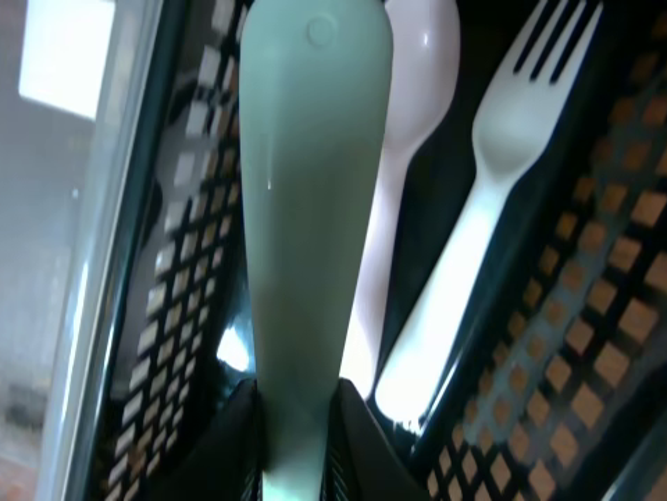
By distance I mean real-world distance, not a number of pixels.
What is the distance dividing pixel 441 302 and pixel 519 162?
56 mm

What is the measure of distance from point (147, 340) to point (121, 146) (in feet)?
0.184

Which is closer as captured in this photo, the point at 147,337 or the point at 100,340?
the point at 100,340

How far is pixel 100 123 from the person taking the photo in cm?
8.7

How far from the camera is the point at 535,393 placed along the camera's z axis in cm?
13.9

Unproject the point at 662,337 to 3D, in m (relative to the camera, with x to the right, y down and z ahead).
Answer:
(0.071, 0.019, 0.105)

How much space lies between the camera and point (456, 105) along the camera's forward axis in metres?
0.162

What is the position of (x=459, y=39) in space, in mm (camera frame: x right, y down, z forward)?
(42, -71, 155)

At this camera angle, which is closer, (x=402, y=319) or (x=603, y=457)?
(x=603, y=457)

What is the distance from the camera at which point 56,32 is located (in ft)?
0.553

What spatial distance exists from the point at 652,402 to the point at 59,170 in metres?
0.214

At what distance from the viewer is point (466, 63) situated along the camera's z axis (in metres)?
0.158

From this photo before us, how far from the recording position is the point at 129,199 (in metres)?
0.091

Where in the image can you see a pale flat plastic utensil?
(310, 209)

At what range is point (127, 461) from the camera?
133 mm

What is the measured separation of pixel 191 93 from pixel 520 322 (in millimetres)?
128

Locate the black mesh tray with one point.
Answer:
(574, 320)

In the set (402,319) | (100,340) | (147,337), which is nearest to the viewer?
(100,340)

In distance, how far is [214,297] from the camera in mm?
172
